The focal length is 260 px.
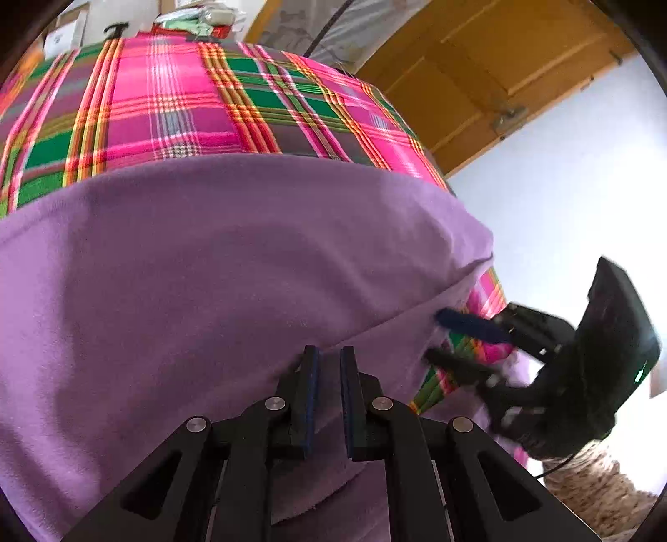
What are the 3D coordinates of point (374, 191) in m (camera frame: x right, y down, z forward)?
(0.035, -0.079, 0.202)

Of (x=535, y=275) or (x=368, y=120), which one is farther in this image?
(x=535, y=275)

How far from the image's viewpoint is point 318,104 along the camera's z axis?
239 mm

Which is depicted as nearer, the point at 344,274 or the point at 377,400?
the point at 377,400

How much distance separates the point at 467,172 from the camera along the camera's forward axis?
3.544 feet

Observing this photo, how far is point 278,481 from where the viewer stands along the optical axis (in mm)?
88

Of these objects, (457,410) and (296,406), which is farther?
(457,410)

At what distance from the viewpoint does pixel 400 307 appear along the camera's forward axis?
172 millimetres

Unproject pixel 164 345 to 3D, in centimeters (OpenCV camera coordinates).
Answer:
(-7.0, 2.5, 8.8)

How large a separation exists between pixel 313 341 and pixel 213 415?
0.06 meters

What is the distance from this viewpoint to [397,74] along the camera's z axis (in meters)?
1.02

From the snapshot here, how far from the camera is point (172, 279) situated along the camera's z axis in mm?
100

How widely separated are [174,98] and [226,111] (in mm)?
49

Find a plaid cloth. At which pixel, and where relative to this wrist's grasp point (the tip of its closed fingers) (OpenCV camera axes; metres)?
(175,104), offset (-0.121, -0.175, 0.002)

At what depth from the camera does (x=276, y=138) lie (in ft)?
0.58

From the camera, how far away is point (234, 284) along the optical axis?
11.6 centimetres

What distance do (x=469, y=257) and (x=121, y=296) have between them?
0.32 meters

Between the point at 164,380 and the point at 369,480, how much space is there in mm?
112

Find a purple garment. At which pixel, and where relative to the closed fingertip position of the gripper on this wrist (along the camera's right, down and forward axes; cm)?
(233,250), offset (-4.9, -5.3, -0.9)
